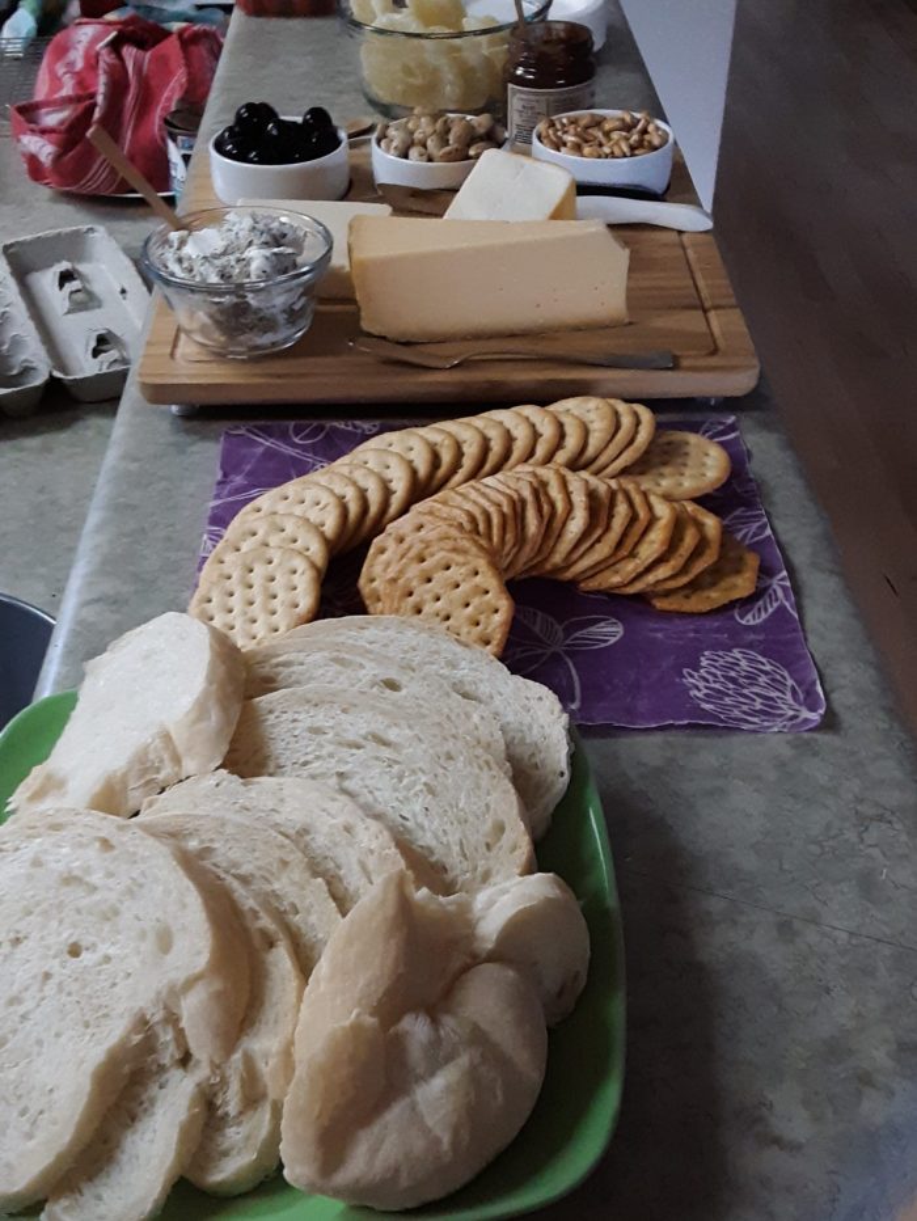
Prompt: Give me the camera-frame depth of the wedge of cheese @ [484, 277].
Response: About 40.0 inches

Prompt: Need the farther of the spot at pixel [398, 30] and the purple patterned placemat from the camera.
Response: The spot at pixel [398, 30]

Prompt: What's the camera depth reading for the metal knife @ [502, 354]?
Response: About 39.9 inches

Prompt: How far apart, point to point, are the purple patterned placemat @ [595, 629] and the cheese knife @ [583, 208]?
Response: About 14.9 inches

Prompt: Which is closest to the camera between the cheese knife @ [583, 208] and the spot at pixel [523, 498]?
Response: The spot at pixel [523, 498]

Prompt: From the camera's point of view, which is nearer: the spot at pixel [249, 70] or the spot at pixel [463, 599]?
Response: The spot at pixel [463, 599]

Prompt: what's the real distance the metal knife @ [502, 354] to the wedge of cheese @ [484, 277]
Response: About 1.8 inches

